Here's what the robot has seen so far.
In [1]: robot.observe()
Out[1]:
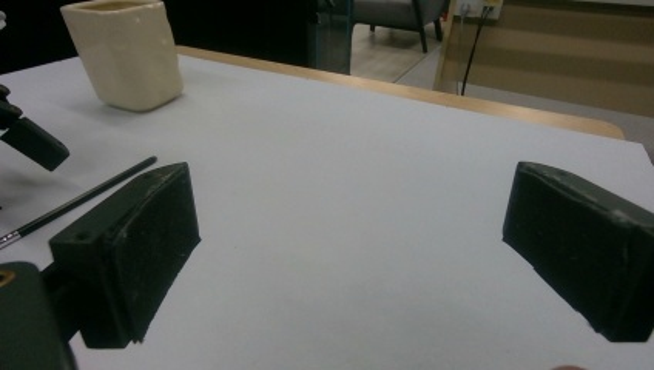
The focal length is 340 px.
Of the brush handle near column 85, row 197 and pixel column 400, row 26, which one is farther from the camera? pixel column 400, row 26
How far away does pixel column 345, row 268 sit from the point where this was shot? around 21.2 cm
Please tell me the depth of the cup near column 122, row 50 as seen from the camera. around 34.6 cm
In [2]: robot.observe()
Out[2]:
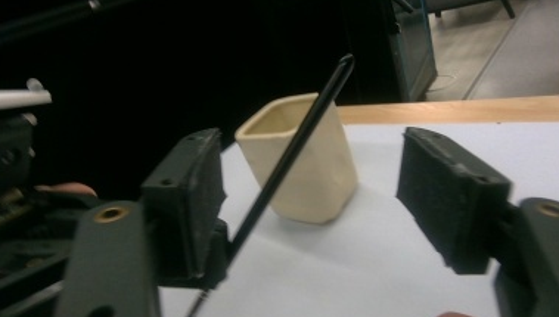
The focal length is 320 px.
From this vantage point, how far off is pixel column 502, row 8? around 294.4 cm
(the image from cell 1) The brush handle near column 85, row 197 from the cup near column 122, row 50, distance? around 17.4 cm
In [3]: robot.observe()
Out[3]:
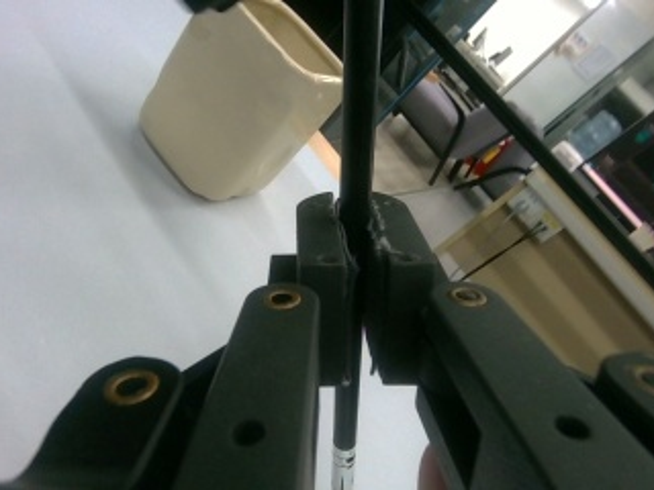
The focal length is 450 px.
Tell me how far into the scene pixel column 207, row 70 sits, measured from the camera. around 24.2 cm
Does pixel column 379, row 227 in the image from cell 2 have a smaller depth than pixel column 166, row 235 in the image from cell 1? no
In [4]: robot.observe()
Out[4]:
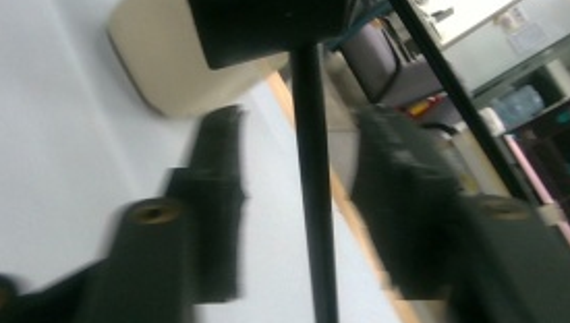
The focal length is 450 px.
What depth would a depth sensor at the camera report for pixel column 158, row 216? around 7.3 cm
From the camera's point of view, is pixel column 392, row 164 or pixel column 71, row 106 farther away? pixel column 71, row 106
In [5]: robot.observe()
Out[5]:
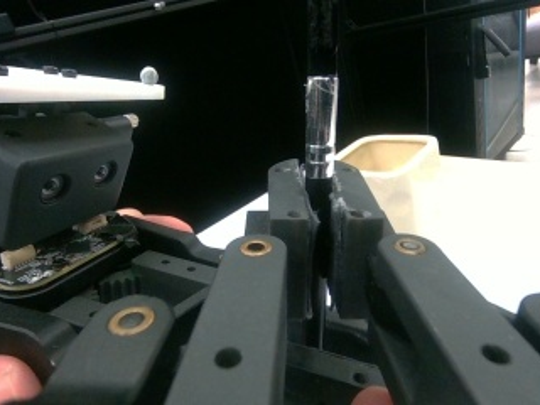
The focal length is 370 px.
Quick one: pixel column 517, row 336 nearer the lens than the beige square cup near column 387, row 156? yes
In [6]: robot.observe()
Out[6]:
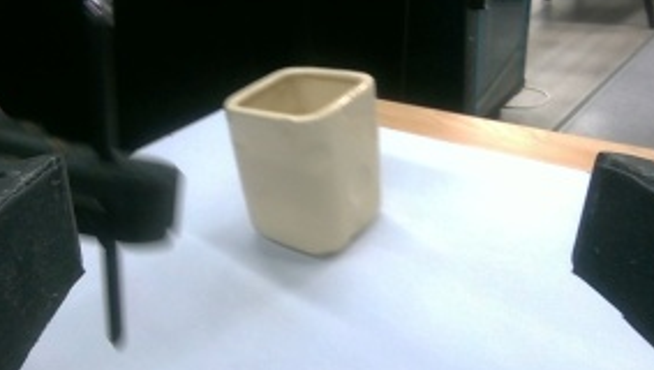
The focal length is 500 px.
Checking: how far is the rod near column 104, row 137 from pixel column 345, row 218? around 20.4 cm
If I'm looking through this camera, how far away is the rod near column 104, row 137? around 15.8 cm
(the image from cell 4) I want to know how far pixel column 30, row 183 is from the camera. around 18.5 cm
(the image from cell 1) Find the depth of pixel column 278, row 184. around 28.4 cm
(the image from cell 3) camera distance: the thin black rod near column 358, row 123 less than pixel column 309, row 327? no
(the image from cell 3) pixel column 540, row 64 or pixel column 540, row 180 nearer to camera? pixel column 540, row 180
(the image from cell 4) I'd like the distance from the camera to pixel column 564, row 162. around 163.1 cm
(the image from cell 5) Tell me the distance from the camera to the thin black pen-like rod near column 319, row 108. around 9.3 cm
